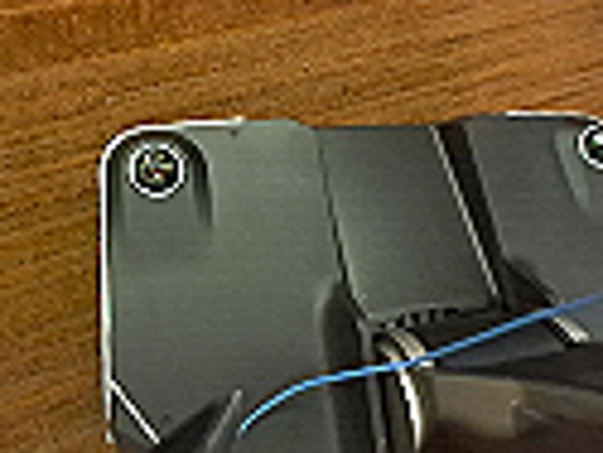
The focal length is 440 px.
When the spot at pixel x=7, y=387 and the spot at pixel x=238, y=320 are compared by distance to the camera, the closer is the spot at pixel x=238, y=320.
When the spot at pixel x=301, y=257 and the spot at pixel x=50, y=93 are compared by distance to the camera, the closer is the spot at pixel x=301, y=257.
When the spot at pixel x=248, y=50 and the spot at pixel x=127, y=368 are compared by distance to the camera, the closer is the spot at pixel x=127, y=368.
Seen from the camera, the spot at pixel x=151, y=349 lies at a depth of 39.9 centimetres.
The spot at pixel x=301, y=257 lies at a distance from the spot at pixel x=127, y=368 of about 19.0 centimetres.
The Euclidean distance from the spot at pixel x=248, y=50 to the spot at pixel x=50, y=93 measures 33.5 centimetres.
